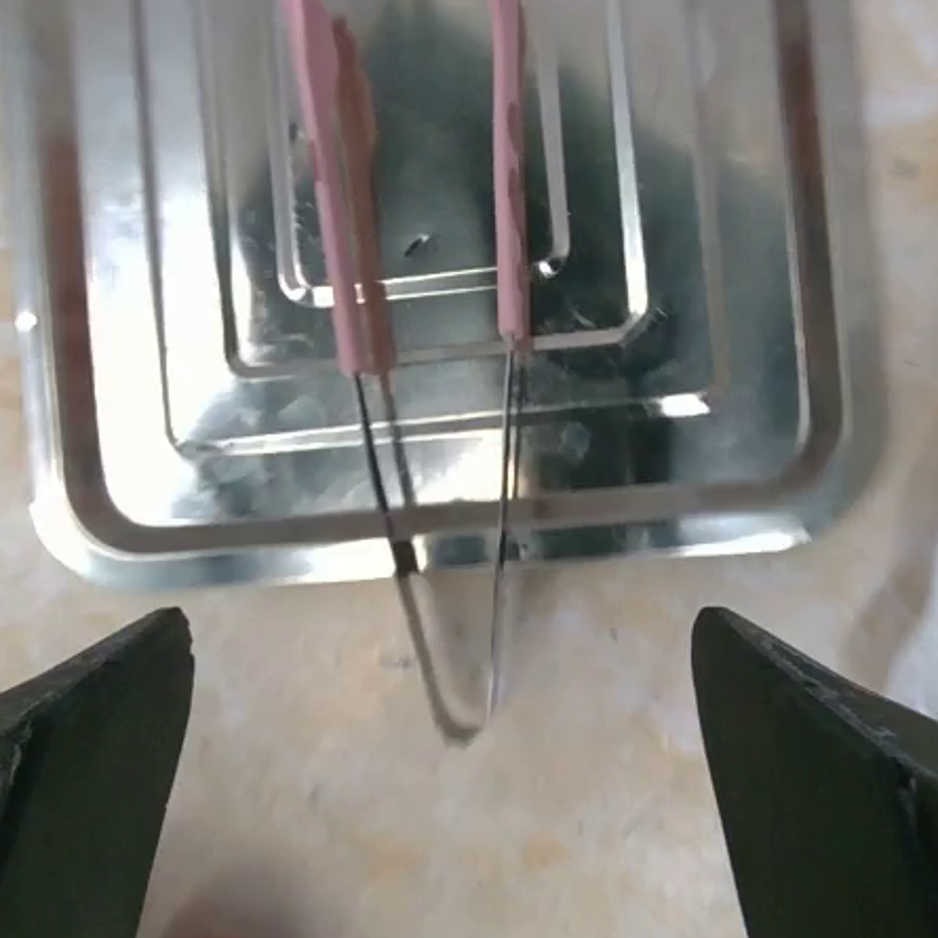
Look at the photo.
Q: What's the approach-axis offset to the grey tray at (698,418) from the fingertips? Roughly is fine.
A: around 113 mm
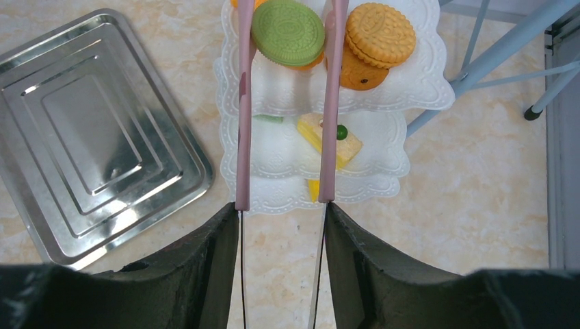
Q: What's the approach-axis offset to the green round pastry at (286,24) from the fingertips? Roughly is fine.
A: around 103 mm
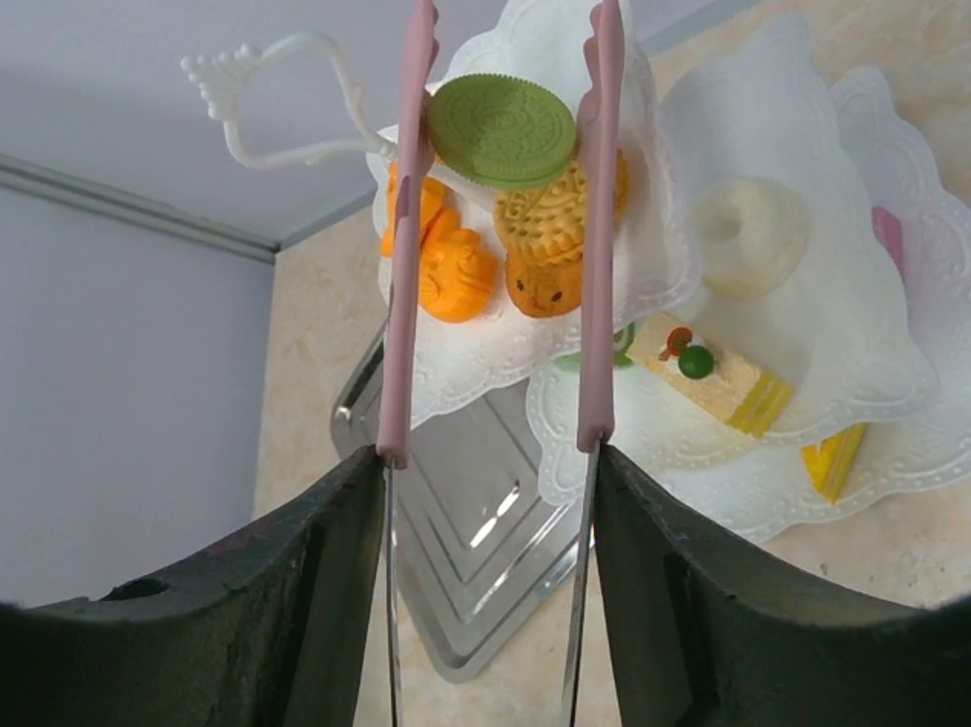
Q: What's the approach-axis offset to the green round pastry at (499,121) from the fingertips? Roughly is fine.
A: around 65 mm
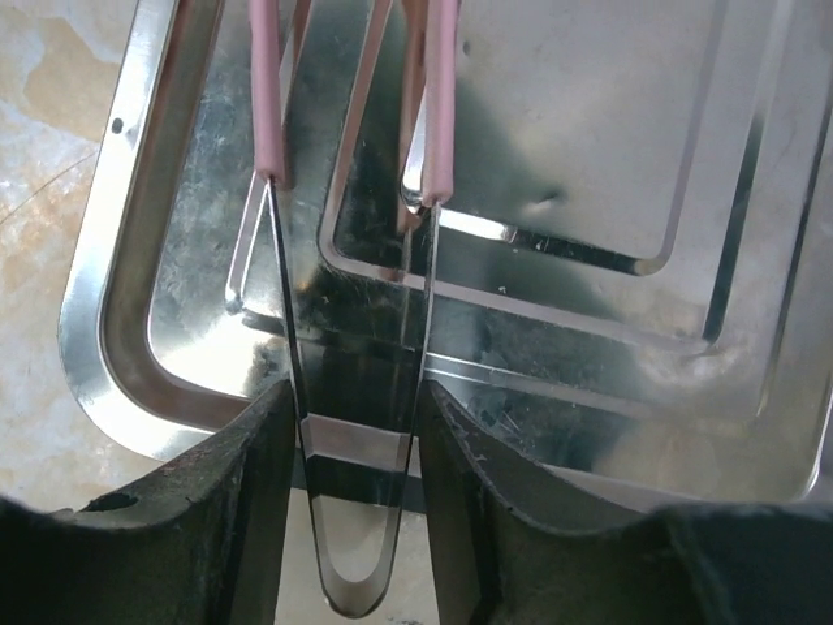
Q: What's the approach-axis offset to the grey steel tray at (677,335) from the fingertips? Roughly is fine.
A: around 31 mm
